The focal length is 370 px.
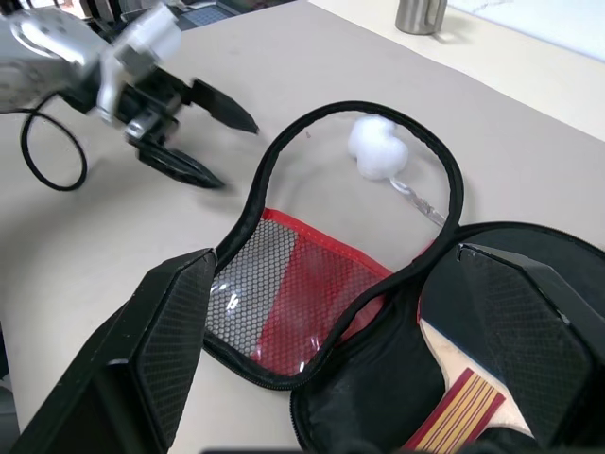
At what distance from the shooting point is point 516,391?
0.077 metres

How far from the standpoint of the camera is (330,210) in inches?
13.30

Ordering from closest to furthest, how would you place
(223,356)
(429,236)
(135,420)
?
(135,420), (223,356), (429,236)

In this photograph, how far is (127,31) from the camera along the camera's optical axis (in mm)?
282

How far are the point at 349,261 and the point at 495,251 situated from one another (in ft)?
0.640

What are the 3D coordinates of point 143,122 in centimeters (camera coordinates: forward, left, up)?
(31.3, 13.2, 8.8)

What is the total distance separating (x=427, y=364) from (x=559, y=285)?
0.644 feet

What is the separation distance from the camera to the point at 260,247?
0.990ft

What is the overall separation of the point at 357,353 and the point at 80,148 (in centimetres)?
35.1

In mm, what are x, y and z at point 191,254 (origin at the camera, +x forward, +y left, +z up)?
(95, 28, -7)

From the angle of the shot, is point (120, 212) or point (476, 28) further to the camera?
point (476, 28)

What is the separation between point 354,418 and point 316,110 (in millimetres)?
278

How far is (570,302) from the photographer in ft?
0.225

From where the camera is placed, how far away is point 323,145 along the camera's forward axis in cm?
39.4

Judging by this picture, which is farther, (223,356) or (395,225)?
(395,225)

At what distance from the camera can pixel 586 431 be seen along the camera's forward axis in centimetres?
6.2

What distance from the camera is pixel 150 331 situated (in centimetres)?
6.4
